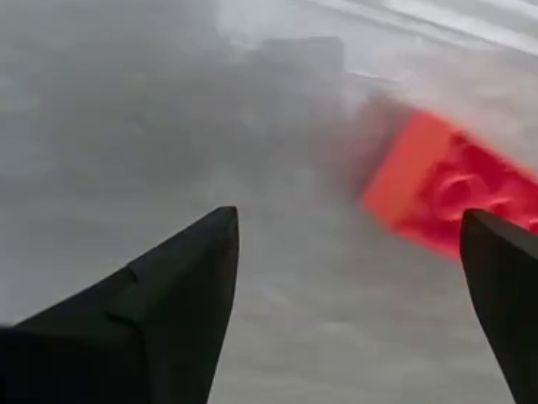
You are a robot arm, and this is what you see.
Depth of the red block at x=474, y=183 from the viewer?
12.8 cm

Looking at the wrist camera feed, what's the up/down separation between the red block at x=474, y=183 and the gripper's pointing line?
0.2 cm up

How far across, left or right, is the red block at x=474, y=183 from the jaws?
3.4 cm right

